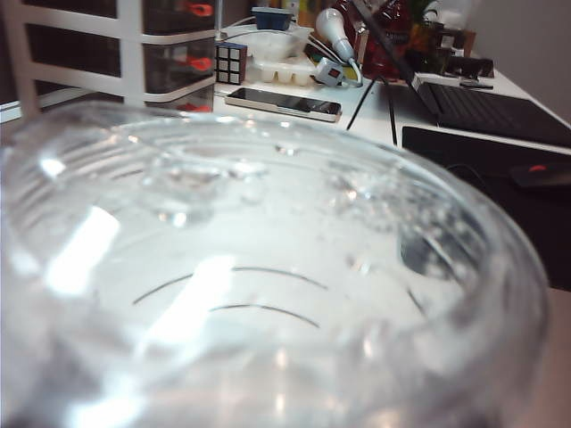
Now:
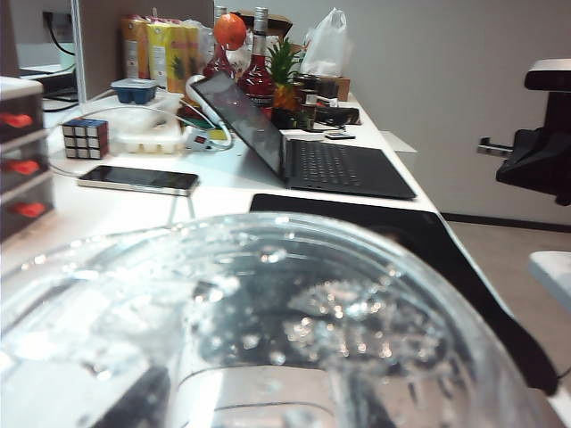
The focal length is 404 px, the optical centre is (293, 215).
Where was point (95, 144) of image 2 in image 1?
[236, 68]
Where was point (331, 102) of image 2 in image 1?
[457, 52]
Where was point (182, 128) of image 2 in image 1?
[313, 62]
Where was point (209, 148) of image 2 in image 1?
[340, 84]
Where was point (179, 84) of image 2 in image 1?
[310, 17]
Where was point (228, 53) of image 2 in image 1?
out of view
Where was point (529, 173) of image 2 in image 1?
out of view
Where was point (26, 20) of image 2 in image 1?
out of view
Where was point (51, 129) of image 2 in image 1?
hidden
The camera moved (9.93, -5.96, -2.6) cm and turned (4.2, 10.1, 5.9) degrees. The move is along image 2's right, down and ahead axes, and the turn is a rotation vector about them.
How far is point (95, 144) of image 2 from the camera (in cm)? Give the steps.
In image 1: (236, 68)
Lens distortion: small
With the camera's turn undone = (236, 68) rotated by (-4.2, -10.1, -5.9) degrees = (149, 105)
Disparity in x = 149 − 95 = 54 px
Pixels from centre = 149 − 293 = -144 px
Depth = (focal length × move right − pixels from centre × move ahead) ÷ disparity = (404 × 9.93 − (-144) × (-2.6)) ÷ 54 = (4011.72 − 374.4) ÷ 54 = 3637.32 ÷ 54 = 67.4 cm
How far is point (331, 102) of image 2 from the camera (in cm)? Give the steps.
In image 1: (457, 52)
Lens distortion: small
With the camera's turn undone = (457, 52) rotated by (-4.2, -10.1, -5.9) degrees = (361, 81)
Disparity in x = 361 − 331 = 30 px
Pixels from centre = 361 − 293 = 68 px
Depth = (focal length × move right − pixels from centre × move ahead) ÷ disparity = (404 × 9.93 − 68 × (-2.6)) ÷ 30 = (4011.72 − (-176.8)) ÷ 30 = 4188.52 ÷ 30 = 139.6 cm
